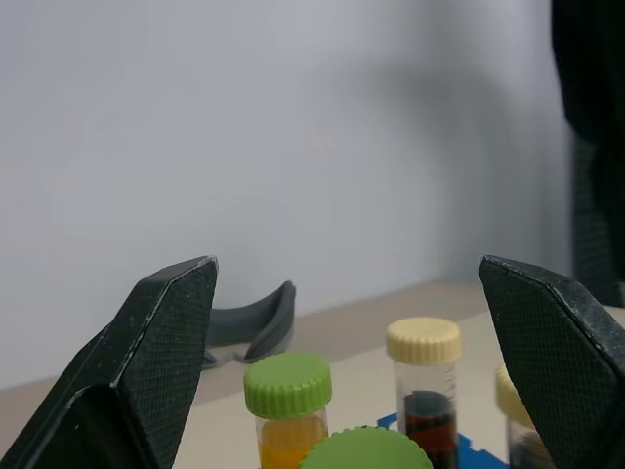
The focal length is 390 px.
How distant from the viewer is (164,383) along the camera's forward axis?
67 mm

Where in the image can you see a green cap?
(288, 391)

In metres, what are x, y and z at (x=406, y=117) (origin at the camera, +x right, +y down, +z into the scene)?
(0.192, -0.236, 0.780)

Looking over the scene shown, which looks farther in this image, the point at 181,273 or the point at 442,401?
the point at 442,401

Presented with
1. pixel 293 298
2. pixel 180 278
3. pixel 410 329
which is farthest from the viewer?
pixel 293 298

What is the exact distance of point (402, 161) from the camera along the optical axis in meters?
0.78

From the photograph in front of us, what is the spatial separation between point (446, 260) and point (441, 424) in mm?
684

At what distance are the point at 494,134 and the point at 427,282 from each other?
0.37 metres

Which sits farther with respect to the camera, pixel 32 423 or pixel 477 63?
pixel 477 63

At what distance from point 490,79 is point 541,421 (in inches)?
37.30

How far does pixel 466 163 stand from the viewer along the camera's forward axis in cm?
83.9

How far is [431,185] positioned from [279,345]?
486 millimetres

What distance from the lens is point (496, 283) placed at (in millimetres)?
91

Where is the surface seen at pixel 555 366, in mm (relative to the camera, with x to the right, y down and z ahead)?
(44, 24, 69)

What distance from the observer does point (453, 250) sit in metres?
0.83

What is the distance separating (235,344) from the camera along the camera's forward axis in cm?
53.3

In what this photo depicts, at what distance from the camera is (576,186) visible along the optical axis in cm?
94.2

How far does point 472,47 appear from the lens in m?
0.84
